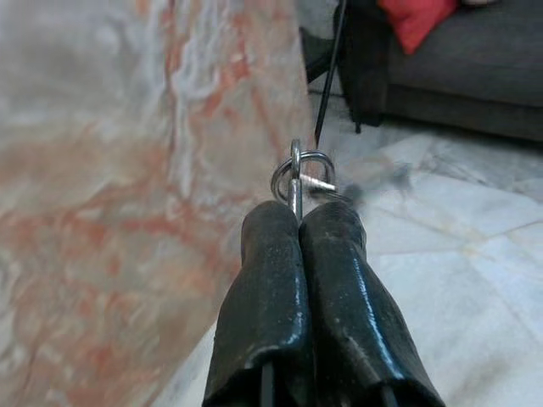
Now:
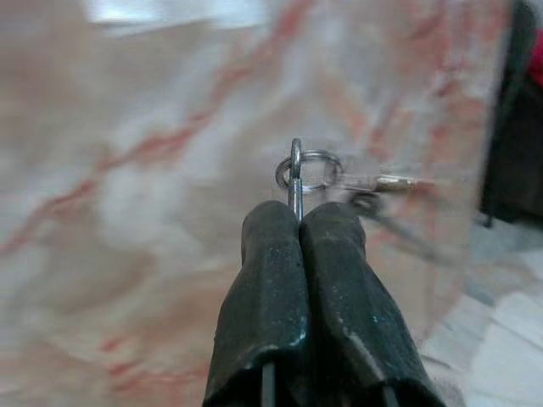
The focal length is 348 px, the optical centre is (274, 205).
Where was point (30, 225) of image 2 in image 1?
out of view
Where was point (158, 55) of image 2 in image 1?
out of view
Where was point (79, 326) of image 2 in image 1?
out of view
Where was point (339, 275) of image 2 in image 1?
on the gripper
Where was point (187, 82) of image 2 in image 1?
out of view
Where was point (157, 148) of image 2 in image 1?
out of view
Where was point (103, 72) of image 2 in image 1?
out of view
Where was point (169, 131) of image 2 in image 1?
out of view
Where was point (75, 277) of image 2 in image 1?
out of view
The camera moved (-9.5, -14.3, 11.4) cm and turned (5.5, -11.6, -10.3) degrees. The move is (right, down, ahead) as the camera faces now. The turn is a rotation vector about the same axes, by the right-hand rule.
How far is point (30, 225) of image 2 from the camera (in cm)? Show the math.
Match in image 1: out of view, so can't triangulate
Depth by eye ≈ 17.8 cm
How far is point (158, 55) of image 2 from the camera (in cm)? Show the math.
Match in image 1: out of view, so can't triangulate
Depth by eye ≈ 19.1 cm
